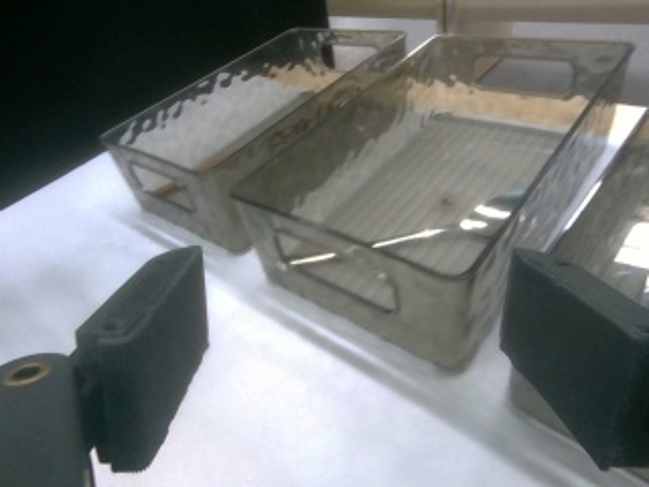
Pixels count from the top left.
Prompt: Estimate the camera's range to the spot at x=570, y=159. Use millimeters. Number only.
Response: 267

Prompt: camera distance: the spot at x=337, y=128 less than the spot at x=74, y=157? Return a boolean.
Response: True

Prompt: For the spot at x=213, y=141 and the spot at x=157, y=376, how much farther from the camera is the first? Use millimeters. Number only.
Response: 400

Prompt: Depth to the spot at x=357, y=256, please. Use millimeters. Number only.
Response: 217

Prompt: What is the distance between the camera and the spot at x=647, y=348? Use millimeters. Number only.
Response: 65

